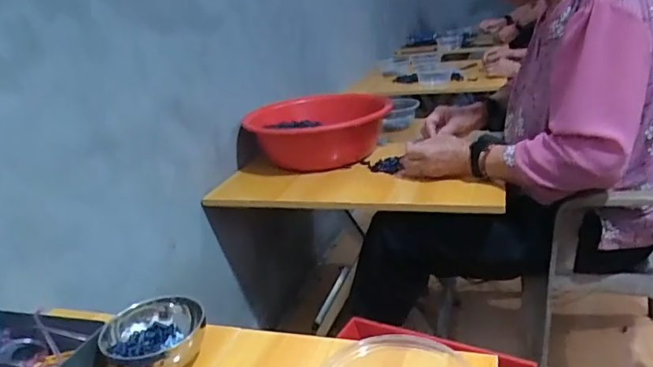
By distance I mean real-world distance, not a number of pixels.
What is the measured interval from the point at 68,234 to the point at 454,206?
2.037ft

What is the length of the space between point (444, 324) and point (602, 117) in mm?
785

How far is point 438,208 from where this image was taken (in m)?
0.895

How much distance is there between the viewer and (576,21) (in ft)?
2.543

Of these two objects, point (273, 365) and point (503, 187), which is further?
point (503, 187)

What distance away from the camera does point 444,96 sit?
173.5 centimetres

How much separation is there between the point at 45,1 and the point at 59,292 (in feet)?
1.321

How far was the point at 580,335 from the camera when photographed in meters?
1.248

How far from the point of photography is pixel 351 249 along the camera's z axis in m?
1.594

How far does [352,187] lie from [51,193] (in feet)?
1.712

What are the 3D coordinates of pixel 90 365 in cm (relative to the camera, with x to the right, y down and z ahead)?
(-25.3, 19.4, 53.4)

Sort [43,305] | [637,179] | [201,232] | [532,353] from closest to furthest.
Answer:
[43,305]
[637,179]
[201,232]
[532,353]

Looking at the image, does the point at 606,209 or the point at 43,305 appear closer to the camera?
the point at 43,305

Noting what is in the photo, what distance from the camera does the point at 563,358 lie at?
4.036ft

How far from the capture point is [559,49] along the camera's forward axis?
2.686 ft

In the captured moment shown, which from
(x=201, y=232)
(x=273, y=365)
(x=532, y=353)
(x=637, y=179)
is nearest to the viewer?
(x=273, y=365)

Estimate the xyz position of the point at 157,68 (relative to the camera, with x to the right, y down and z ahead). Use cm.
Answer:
(-31.5, -21.4, 94.6)

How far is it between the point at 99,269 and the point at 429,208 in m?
0.553

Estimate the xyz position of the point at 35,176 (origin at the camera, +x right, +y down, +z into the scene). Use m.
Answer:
(-0.401, -0.009, 0.696)

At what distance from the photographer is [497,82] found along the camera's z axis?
1.784 m

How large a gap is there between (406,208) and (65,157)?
563 millimetres

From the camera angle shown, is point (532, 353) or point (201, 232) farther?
point (532, 353)

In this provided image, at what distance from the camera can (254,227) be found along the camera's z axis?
1.610m
